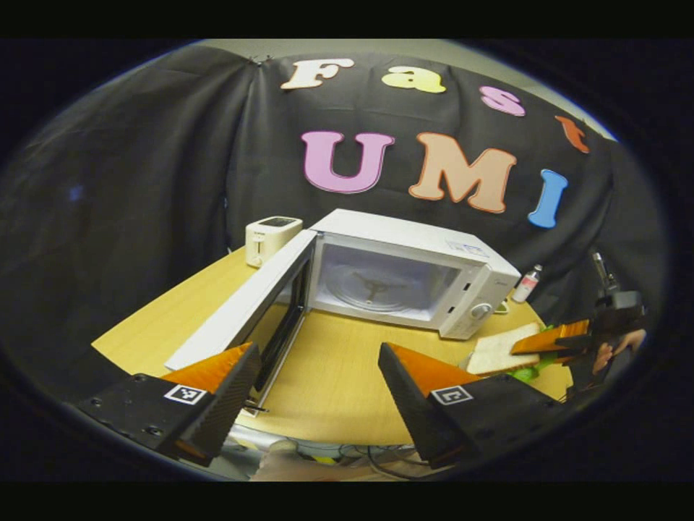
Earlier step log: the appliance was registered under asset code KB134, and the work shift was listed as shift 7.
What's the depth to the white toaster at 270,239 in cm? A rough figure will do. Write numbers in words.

Sixty-two centimetres.

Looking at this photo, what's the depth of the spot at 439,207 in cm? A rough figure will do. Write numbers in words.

Seventy-one centimetres.

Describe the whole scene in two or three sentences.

A light wooden table holds a white microwave with its door open, a small toaster to its left and a bottle to its right. Two black and orange gripper jaws reach in from the bottom, while another gripper at the right is at a sandwich with green leaves. Behind the table hangs a black cloth decorated with large colourful letters.

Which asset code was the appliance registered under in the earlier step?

The appliance was registered under asset code KB134.

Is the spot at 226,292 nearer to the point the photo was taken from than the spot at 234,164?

Yes.

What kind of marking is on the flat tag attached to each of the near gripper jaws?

A black-and-white square marker pattern

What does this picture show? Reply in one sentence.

A fisheye view from a gripper shows an open white microwave on a wooden table, with a toaster, a sandwich and colourful letters on a black curtain around it.

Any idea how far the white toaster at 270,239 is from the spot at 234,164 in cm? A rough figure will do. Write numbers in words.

Forty-four centimetres.

